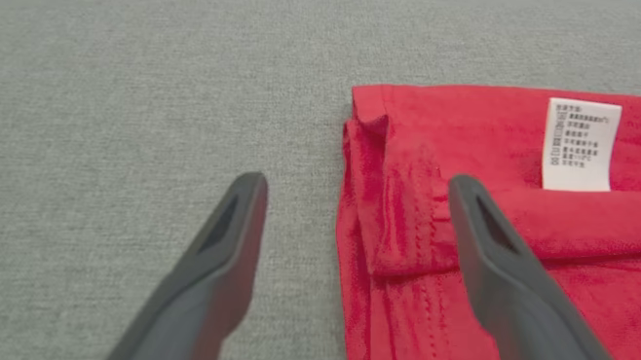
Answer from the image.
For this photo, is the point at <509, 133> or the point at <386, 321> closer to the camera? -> the point at <386, 321>
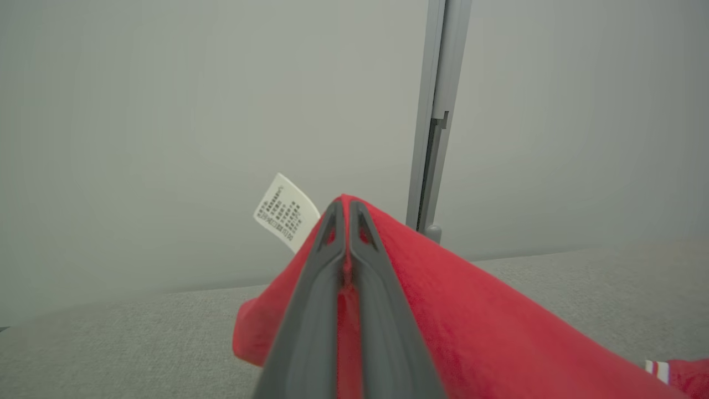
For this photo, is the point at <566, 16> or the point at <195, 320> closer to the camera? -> the point at <195, 320>
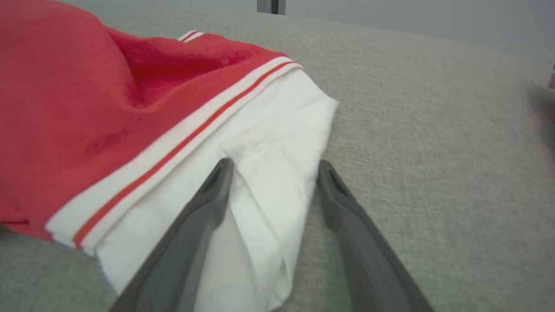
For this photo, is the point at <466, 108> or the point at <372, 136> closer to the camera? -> the point at <372, 136>
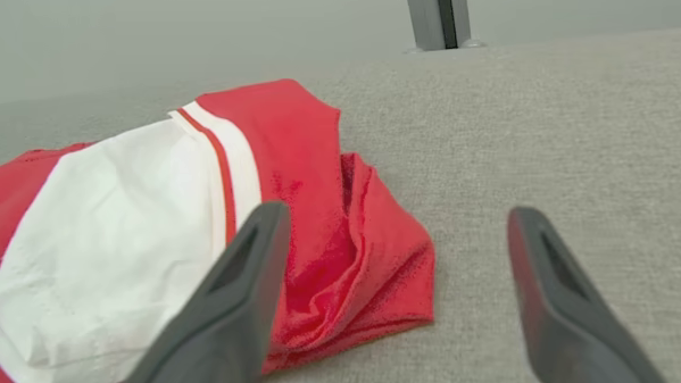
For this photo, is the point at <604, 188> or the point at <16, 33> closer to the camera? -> the point at <604, 188>
